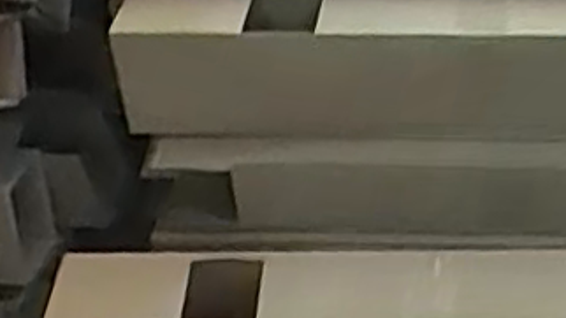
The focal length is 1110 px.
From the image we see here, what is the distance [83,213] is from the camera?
4.077 ft

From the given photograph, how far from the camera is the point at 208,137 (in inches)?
40.99

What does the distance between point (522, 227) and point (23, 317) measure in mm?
497

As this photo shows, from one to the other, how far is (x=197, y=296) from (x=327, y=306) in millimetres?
124

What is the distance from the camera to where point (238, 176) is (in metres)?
1.049

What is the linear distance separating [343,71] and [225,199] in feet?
0.590

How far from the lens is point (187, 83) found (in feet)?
3.374

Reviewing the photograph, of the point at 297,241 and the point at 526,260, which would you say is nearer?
the point at 526,260

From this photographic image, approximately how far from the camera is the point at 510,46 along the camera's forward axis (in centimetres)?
96.8

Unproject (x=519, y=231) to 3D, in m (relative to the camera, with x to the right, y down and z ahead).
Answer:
(0.219, 0.066, 1.011)

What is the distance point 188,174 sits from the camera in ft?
3.502

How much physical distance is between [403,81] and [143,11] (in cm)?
24.7

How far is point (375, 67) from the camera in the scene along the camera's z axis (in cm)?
99.7

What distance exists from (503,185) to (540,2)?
0.167 metres

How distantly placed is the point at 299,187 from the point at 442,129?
0.144 metres

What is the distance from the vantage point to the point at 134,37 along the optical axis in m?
1.051

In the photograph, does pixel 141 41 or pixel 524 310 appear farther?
pixel 141 41

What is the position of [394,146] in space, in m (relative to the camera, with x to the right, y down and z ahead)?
(0.101, -0.011, 1.001)

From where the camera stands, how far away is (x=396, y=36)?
98.7cm

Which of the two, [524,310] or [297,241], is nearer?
[524,310]

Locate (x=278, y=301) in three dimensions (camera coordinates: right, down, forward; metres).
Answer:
(-0.004, 0.130, 1.008)
